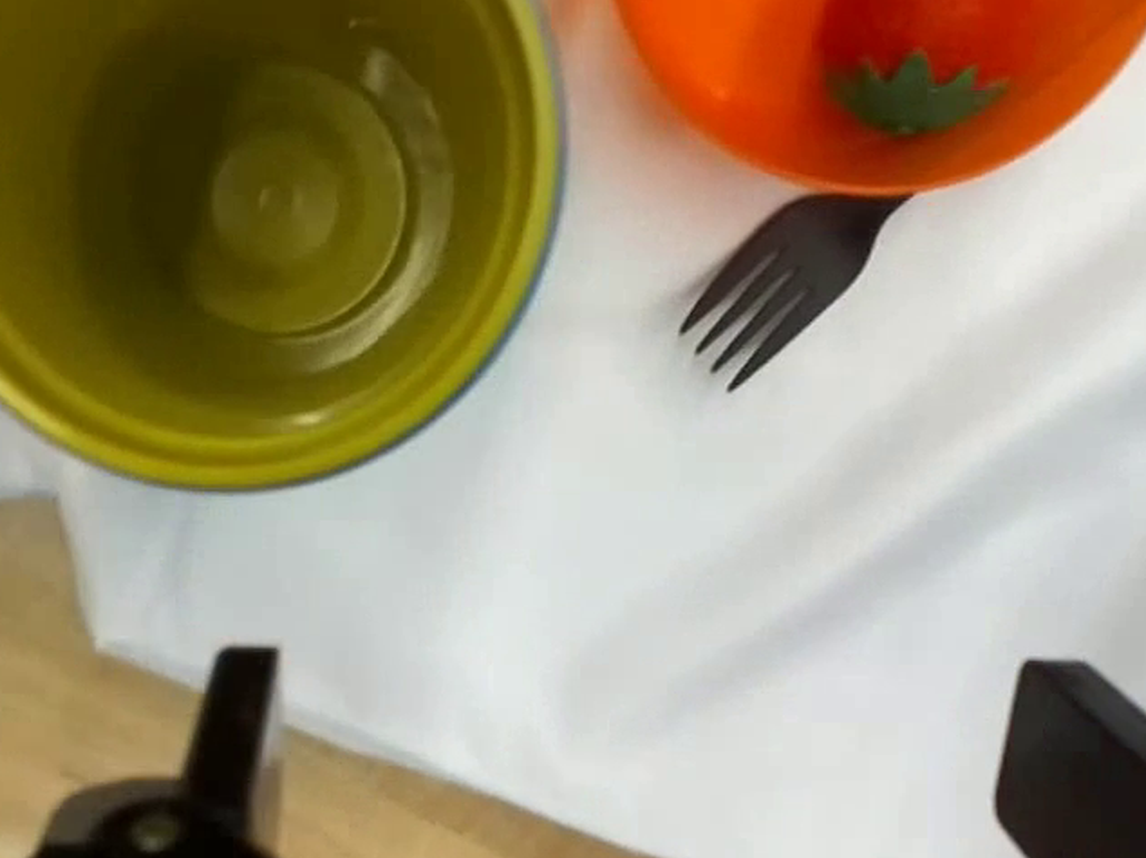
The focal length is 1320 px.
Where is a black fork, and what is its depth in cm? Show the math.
Pixel: (787, 282)
Endpoints: (757, 230), (833, 306)
Size in pixels = √((833 − 757)² + (306 − 230)²) = 107 px
True size ≈ 2.6 cm
Depth = focal length × true size / size in pixels = 1320 × 2.6 / 107 = 32.1 cm
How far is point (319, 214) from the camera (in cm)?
29.3
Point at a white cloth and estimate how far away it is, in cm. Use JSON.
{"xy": [696, 584], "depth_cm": 33.6}
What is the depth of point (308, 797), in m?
0.346
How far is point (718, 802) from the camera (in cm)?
34.8
